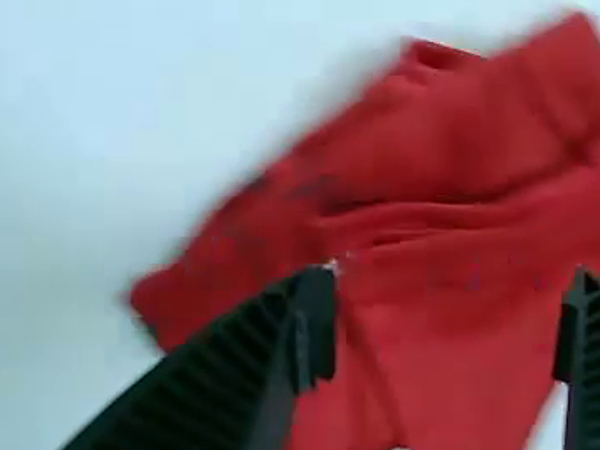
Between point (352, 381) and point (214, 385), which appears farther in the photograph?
point (352, 381)

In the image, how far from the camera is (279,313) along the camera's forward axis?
0.122 metres

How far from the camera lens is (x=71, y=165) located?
0.842ft

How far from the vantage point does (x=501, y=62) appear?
21.9cm

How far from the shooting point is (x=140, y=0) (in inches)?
9.35

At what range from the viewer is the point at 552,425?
252 millimetres

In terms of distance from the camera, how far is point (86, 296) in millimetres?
269

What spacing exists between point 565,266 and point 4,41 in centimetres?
18.9

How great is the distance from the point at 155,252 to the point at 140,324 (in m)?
0.026

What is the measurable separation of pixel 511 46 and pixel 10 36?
15.7 centimetres

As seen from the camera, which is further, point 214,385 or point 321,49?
point 321,49

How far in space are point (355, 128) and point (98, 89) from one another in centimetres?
8.5

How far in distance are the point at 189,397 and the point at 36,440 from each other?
0.214 metres

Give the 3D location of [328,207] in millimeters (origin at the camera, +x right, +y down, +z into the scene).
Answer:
(9, -5, 232)

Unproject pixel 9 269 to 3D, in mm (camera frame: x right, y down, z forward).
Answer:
(-99, 15, 273)

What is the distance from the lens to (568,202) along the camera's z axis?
219mm

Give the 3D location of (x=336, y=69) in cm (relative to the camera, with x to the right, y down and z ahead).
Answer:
(1.1, -4.8, 23.3)

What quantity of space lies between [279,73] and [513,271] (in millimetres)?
94

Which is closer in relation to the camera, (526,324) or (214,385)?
(214,385)

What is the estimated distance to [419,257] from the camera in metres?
0.227

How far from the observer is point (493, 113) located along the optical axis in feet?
0.720
